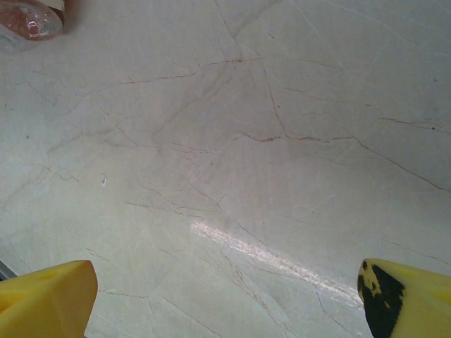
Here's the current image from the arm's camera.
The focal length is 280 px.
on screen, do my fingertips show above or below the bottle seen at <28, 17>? Below.
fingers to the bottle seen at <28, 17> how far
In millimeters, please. About 270 millimetres.
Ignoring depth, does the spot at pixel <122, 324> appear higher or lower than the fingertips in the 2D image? Lower.
